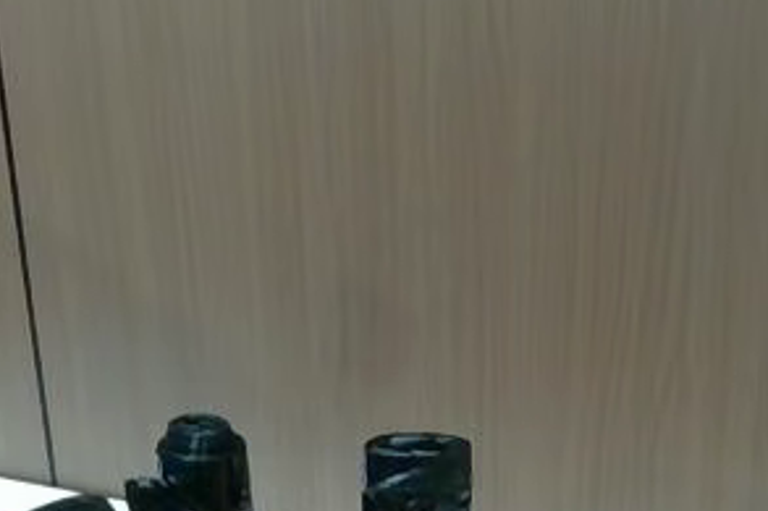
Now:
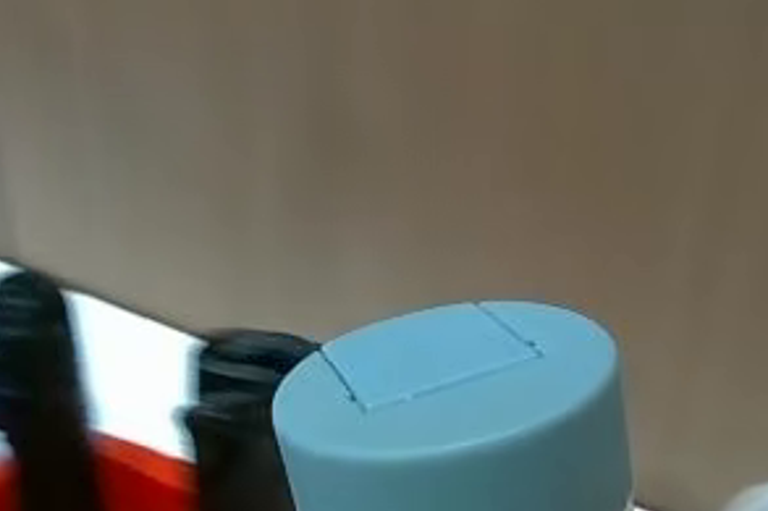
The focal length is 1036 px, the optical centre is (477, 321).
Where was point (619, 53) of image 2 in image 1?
[632, 211]
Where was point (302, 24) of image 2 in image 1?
[360, 225]
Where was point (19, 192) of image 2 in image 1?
[73, 414]
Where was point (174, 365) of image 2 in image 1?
out of view
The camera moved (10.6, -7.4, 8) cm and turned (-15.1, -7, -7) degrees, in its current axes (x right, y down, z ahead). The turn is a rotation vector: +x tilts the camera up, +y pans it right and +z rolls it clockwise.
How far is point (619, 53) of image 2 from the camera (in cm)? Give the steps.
In image 1: (632, 211)
Lens distortion: small
Without the rotation = (632, 211) rotated by (15.1, 7, 7) degrees = (811, -57)
Shift in x = 811 − 619 = 192 px
Pixels from centre = 811 − 477 = 334 px
Depth = (focal length × move right − pixels from centre × move ahead) / shift = (1036 × 10.6 − 334 × 8) / 192 = (10981.6 − 2672) / 192 = 8309.6 / 192 = 43.3 cm
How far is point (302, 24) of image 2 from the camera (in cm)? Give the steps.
In image 1: (360, 225)
Lens distortion: small
Without the rotation = (360, 225) rotated by (15.1, 7, 7) degrees = (515, -69)
Shift in x = 515 − 302 = 213 px
Pixels from centre = 515 − 477 = 38 px
Depth = (focal length × move right − pixels from centre × move ahead) / shift = (1036 × 10.6 − 38 × 8) / 213 = (10981.6 − 304) / 213 = 10677.6 / 213 = 50.1 cm
